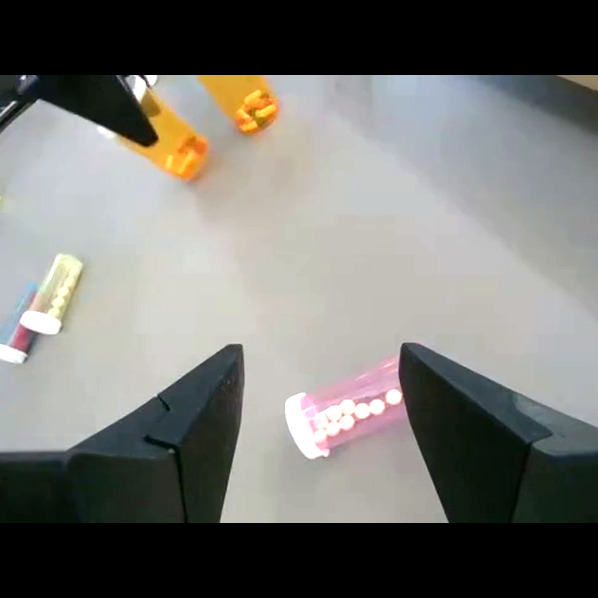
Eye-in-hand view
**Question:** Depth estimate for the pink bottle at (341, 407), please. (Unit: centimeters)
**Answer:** ~17.1 centimetres.

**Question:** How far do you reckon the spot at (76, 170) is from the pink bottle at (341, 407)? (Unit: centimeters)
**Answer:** ~42.4 centimetres.

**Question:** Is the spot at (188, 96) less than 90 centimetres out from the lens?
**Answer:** Yep.

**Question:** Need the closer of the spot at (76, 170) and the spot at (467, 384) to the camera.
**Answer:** The spot at (467, 384).

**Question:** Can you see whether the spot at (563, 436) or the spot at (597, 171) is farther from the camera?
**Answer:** The spot at (597, 171).

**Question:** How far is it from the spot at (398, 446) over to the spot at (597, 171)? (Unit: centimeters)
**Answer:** ~15.3 centimetres.

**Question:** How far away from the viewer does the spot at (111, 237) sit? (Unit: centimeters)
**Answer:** ~34.9 centimetres.

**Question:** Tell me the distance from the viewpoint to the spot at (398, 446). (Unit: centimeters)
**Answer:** ~17.1 centimetres.

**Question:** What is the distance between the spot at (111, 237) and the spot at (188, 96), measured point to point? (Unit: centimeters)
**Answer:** ~16.4 centimetres.

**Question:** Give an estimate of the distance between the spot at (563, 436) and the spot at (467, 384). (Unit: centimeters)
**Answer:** ~2.1 centimetres.

